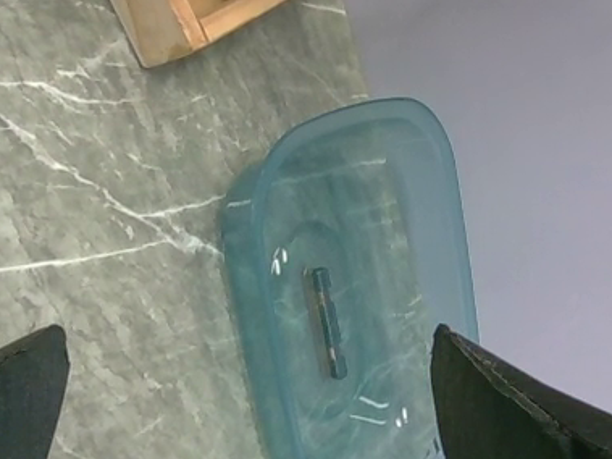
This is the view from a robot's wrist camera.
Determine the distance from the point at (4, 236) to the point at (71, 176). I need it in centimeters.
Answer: Roughly 5.8 cm in a straight line.
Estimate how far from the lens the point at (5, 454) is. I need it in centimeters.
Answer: It's 11.1 cm away.
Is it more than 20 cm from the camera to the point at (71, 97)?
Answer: Yes.
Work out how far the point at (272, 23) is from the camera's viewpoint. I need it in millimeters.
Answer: About 536 mm.
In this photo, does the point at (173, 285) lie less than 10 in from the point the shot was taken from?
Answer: No.
